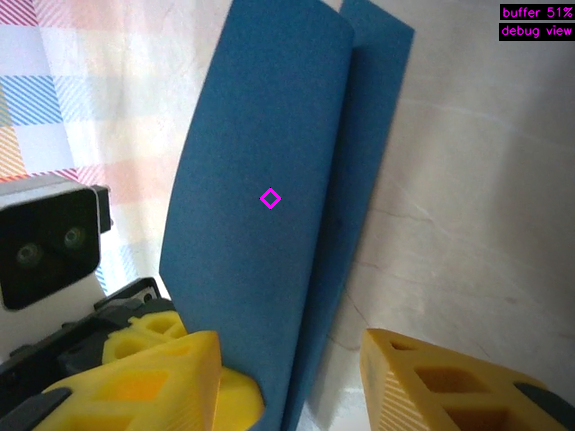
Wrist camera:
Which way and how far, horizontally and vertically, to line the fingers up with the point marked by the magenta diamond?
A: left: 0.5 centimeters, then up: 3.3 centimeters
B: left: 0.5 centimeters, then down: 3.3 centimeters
A

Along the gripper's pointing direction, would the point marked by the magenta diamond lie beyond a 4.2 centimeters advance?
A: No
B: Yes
A

